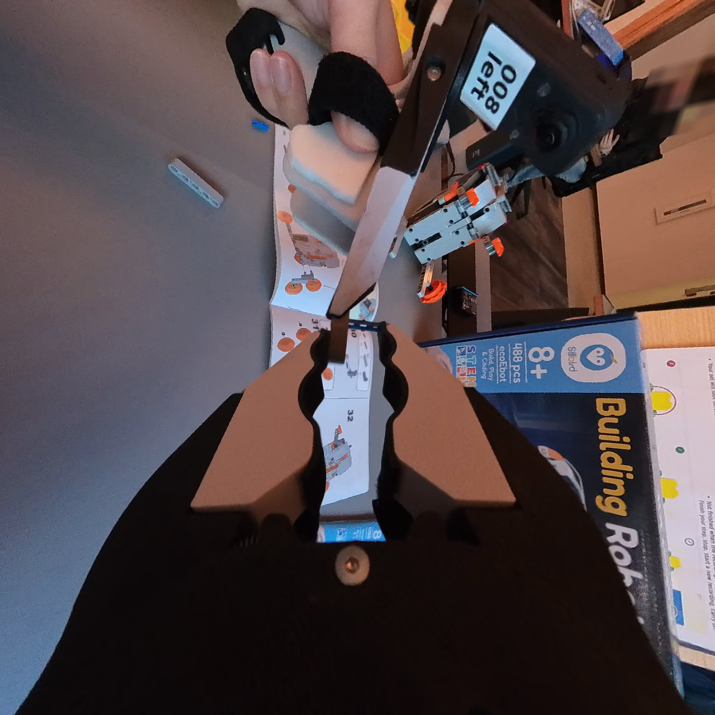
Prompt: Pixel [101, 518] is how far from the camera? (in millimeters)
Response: Approximately 180 mm.

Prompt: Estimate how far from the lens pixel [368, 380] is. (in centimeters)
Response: Its depth is about 33.6 cm.

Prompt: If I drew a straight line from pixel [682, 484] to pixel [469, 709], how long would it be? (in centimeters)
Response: Estimated: 41.0 cm.

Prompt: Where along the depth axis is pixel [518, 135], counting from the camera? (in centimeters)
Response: Roughly 17.7 cm.

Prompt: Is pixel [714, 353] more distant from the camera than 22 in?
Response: no

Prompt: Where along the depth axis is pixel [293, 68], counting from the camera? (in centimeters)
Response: The depth is 14.0 cm.

